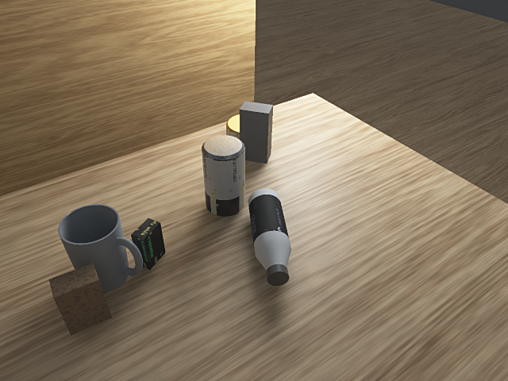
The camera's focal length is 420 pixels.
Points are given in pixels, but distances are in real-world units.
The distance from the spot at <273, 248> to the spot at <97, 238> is 10 inches.
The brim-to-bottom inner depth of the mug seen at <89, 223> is 4 inches.
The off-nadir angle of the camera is 51°.
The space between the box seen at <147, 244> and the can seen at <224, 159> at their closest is 4 inches.
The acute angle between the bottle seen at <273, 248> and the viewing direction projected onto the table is 6°.
